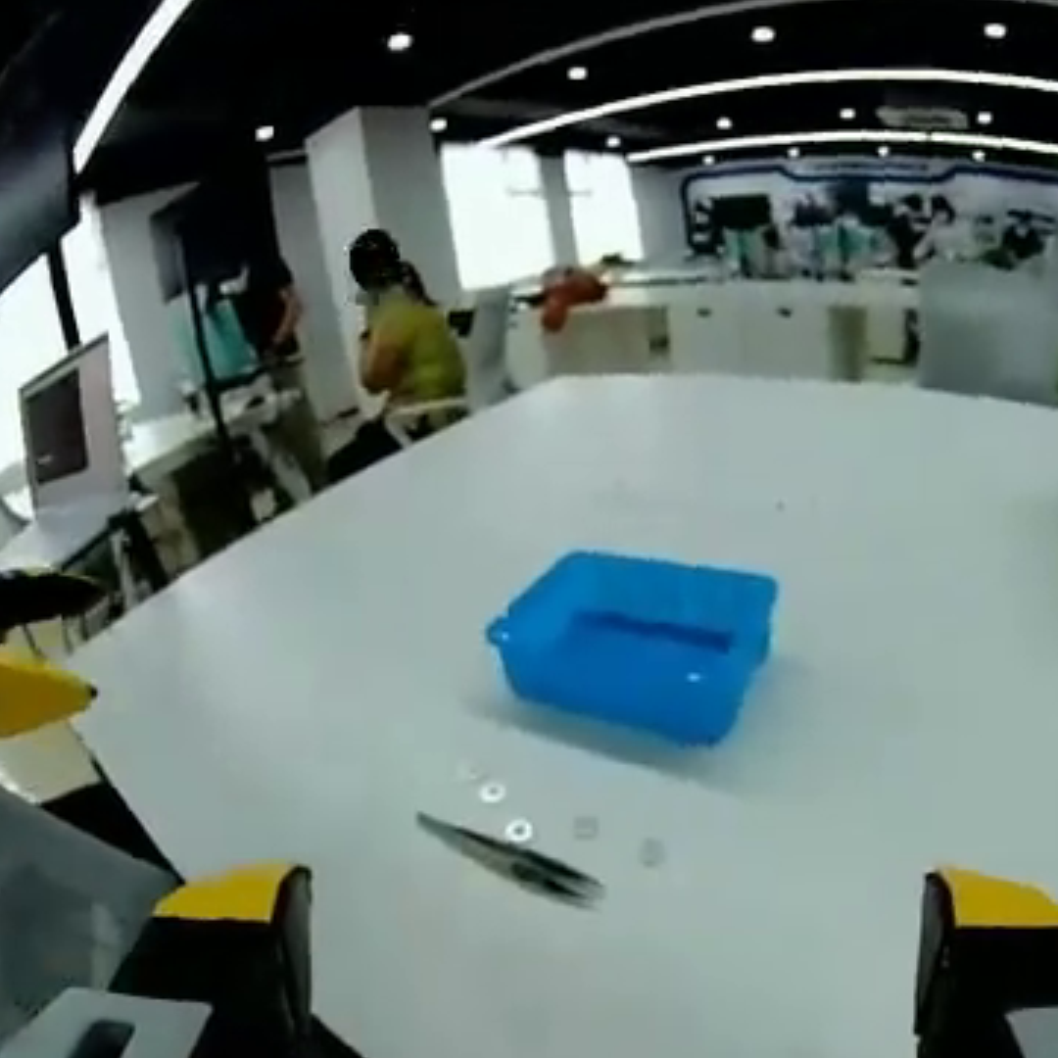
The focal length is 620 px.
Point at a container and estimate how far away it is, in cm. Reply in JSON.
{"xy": [639, 645], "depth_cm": 39.0}
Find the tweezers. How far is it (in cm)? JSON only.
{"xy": [509, 853], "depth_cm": 29.5}
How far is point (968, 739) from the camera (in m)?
0.317
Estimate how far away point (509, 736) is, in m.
0.369
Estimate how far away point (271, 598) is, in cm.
54.7
